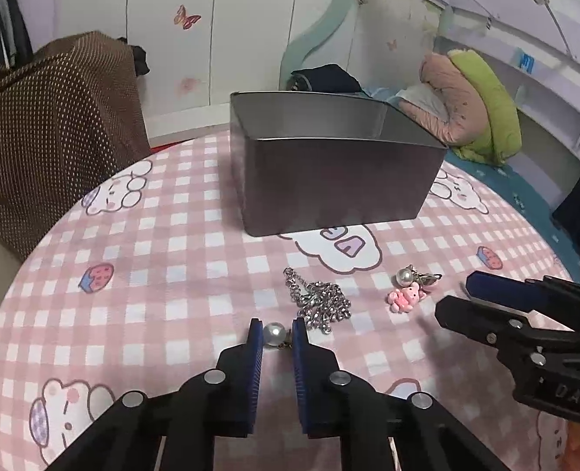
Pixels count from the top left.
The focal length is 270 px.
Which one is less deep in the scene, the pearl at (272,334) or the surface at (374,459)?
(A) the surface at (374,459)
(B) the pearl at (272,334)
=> A
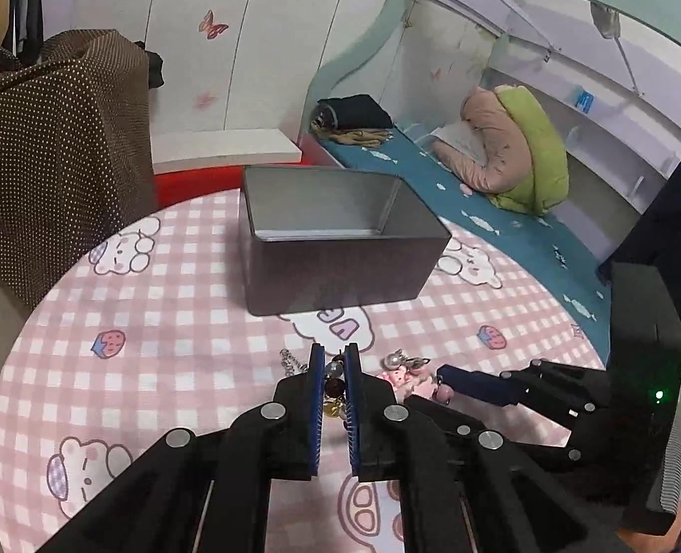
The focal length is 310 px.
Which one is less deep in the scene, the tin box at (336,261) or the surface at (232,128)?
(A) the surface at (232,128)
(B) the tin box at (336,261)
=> B
